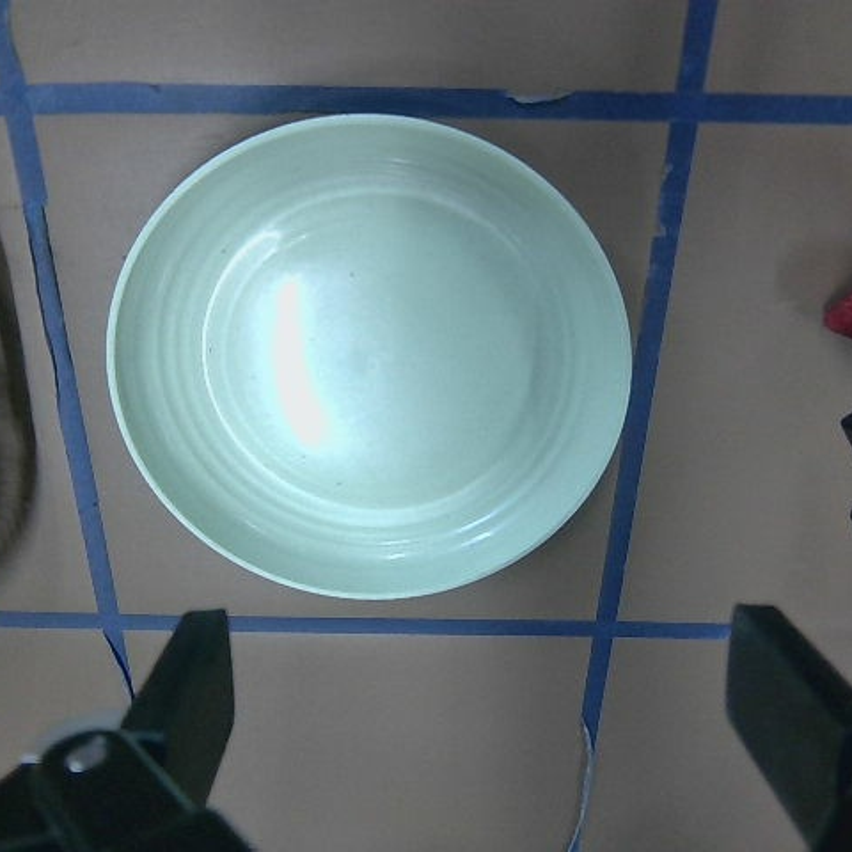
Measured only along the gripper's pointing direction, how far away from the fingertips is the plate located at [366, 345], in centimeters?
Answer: Looks like 17.5 centimetres.
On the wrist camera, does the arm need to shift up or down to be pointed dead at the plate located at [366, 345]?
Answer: Up, in its own frame.
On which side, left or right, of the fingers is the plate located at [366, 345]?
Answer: Hmm, left.
